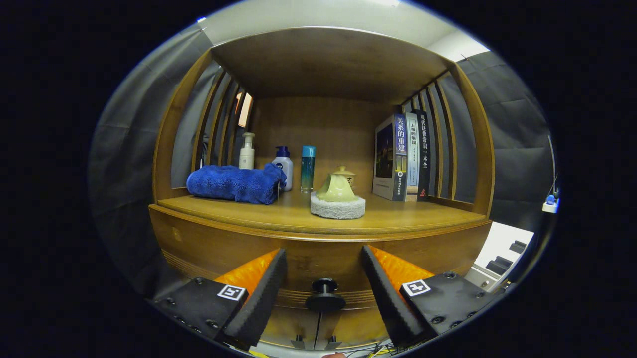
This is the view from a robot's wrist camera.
the surface at <386, 128> or the surface at <307, 256> in front	the surface at <307, 256>
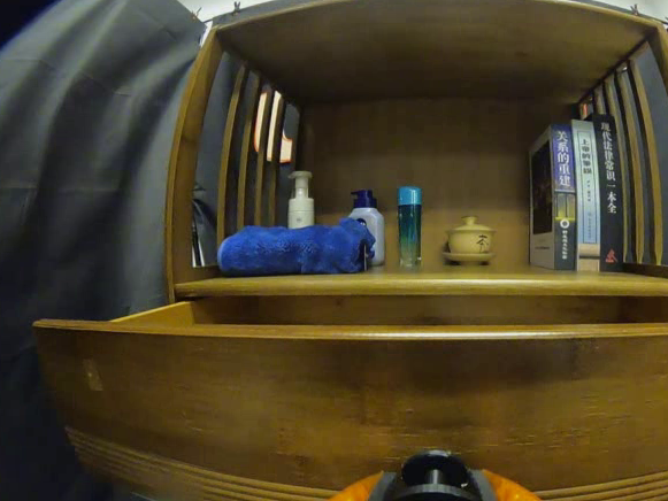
the drawer @ <436, 400> or the white pump bottle @ <301, 201> in front	the drawer
